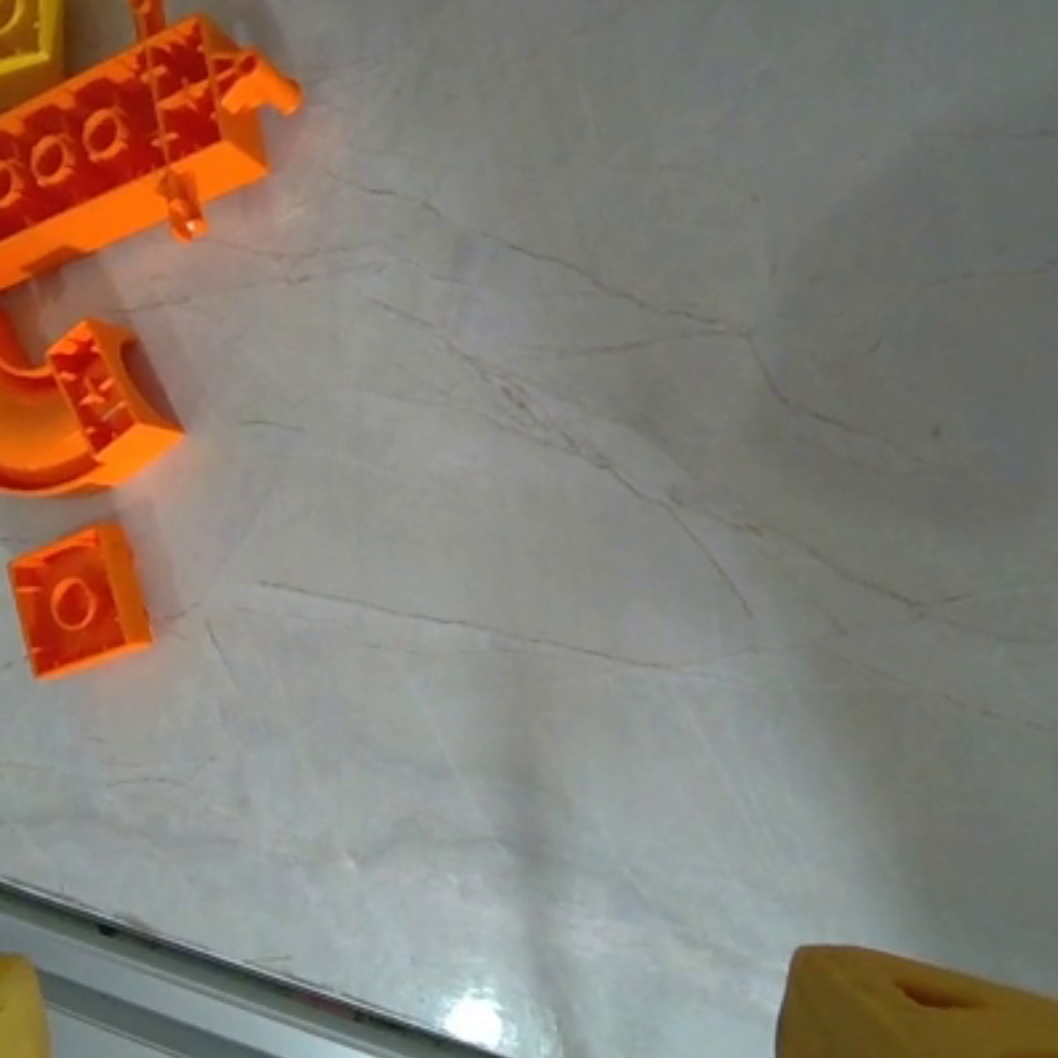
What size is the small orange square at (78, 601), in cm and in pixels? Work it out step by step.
Actual span: about 3.3 cm
Opposite edges: (62, 539), (95, 662)
Apparent span = sqrt((95 - 62)^2 + (662 - 539)^2) = 127 px
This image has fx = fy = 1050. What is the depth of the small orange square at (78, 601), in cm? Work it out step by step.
Depth = focal length * actual span / apparent span = 1050 * 3.3 / 127 = 27.3 cm
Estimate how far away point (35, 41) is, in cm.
25.3
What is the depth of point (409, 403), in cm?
23.8
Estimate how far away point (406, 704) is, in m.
0.239
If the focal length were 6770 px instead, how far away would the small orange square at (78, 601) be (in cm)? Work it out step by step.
Depth = focal length * actual span / apparent span = 6770 * 3.3 / 127 = 175.9 cm
